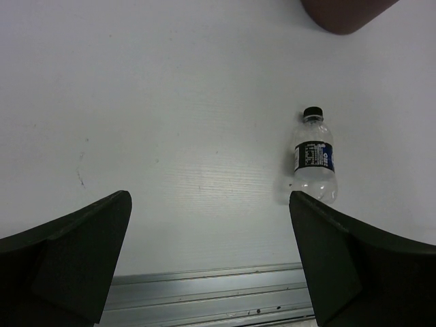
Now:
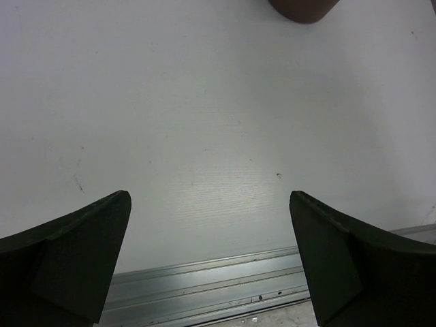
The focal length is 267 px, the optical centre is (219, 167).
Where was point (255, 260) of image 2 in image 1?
[256, 272]
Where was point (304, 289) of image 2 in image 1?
[303, 307]
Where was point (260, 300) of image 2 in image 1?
[258, 313]
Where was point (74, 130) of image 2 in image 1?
[81, 120]
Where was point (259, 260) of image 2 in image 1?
[260, 272]
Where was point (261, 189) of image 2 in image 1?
[271, 199]
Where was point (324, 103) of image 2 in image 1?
[345, 114]
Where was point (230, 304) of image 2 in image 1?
[227, 315]
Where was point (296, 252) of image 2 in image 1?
[298, 267]
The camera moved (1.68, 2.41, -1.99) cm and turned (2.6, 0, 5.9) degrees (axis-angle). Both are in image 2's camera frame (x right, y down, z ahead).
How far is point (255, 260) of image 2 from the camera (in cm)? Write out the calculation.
Same point in image 1: (256, 272)
Lens distortion: small
Corrected for the turn = (256, 272) rotated by (-2.6, 0, -5.9) degrees = (268, 282)
Parallax in y = 282 - 260 = 22 px
Pixels from centre = 282 - 167 = 115 px
Depth = (focal length * move down - pixels from centre * move ahead) / parallax = (267 * 2.41 - 115 * (-1.99)) / 22 = (643.47 - (-228.85)) / 22 = 872.32 / 22 = 39.7 cm
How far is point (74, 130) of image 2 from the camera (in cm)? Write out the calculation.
Same point in image 1: (81, 120)
Lens distortion: small
Corrected for the turn = (81, 120) rotated by (-2.6, 0, -5.9) degrees = (78, 147)
Parallax in y = 147 - 130 = 17 px
Pixels from centre = 147 - 167 = -20 px
Depth = (focal length * move down - pixels from centre * move ahead) / parallax = (267 * 2.41 - (-20) * (-1.99)) / 17 = (643.47 - 39.8) / 17 = 603.67 / 17 = 35.5 cm
